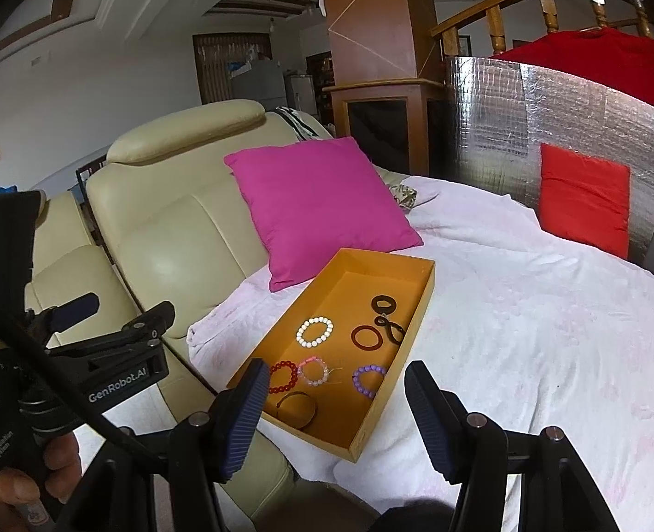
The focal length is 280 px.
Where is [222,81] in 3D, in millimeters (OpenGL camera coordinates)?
(-1678, 2992, -3626)

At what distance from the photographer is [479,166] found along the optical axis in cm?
104.4

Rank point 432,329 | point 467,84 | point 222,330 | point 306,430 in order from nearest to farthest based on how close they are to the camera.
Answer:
point 306,430 < point 432,329 < point 222,330 < point 467,84

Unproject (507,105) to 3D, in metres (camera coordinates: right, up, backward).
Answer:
(0.698, 0.651, -0.817)

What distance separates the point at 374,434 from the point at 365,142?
1.100 meters

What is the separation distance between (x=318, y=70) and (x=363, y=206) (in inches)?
212.04

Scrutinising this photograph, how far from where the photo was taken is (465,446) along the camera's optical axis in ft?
0.220

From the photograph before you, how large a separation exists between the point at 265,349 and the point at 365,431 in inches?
8.01

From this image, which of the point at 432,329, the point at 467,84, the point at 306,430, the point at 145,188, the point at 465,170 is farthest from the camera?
the point at 465,170

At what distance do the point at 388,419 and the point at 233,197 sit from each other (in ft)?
1.950

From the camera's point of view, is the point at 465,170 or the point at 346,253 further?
the point at 465,170

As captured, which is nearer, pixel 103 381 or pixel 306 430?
pixel 103 381

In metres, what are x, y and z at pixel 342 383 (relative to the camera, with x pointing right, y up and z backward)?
(0.023, -0.169, -0.384)

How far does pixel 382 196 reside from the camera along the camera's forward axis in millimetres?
700

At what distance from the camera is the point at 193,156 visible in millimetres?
696

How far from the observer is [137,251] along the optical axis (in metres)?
0.546

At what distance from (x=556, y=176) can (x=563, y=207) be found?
0.135 metres

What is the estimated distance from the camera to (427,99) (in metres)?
0.898

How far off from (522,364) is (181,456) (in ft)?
1.508

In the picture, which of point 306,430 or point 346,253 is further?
point 346,253

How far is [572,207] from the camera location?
2.263 feet

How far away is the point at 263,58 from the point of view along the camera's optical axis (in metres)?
3.555

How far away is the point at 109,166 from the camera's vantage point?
0.579 meters
